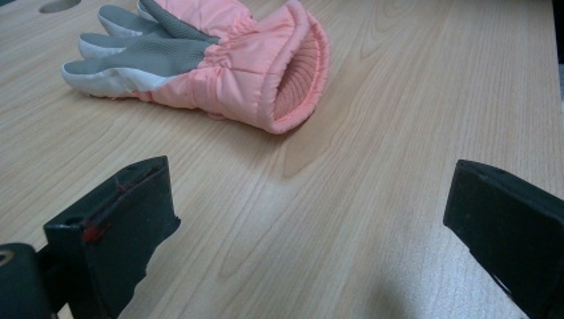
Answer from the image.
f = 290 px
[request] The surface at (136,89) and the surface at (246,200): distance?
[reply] approx 12 cm
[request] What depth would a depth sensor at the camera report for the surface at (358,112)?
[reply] 19 cm.
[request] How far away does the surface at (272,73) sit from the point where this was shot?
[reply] Approximately 15 cm.
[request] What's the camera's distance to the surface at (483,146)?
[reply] Around 16 cm.
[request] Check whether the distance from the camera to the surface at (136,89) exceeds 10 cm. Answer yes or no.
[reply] Yes.
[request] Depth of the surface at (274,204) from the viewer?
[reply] Roughly 15 cm.
